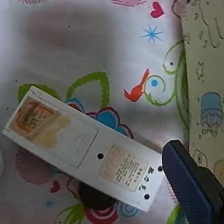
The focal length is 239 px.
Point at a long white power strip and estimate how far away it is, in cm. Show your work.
Position in the image: (82, 144)
Opposite edges: (72, 177), (100, 122)
Span in pixels = sqrt((100 - 72)**2 + (177 - 122)**2) = 62 px
Actual span ~ 4.4 cm
Depth = focal length * actual span / span in pixels = 239 * 4.4 / 62 = 17.0 cm
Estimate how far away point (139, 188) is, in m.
0.153
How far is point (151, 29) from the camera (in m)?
0.207
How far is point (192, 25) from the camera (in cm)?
17.3
